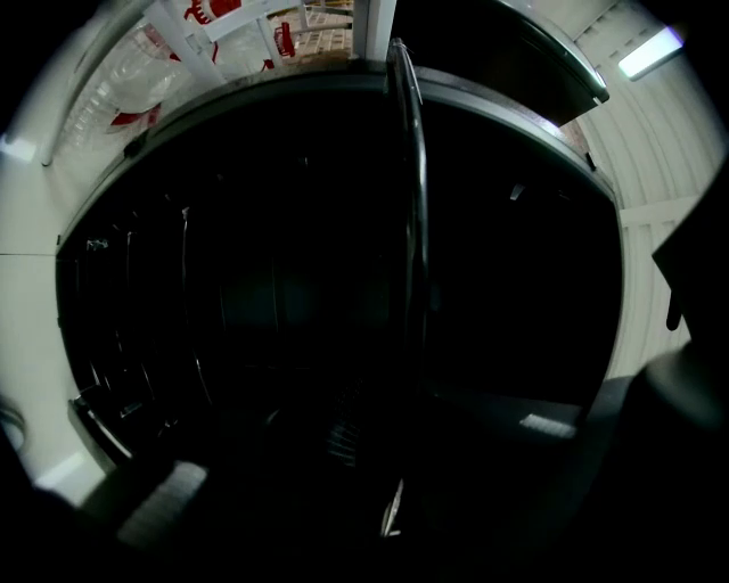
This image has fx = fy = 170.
Depth estimate for point <269, 305>, please. Report lengths in mm. No need to be exact. 315 mm
Is point <301, 304> in excess of 260 mm from the lens? yep
Could you tell me how far apart point <301, 304> and point <269, 305> really are, in mm? No need to be exact. 67 mm
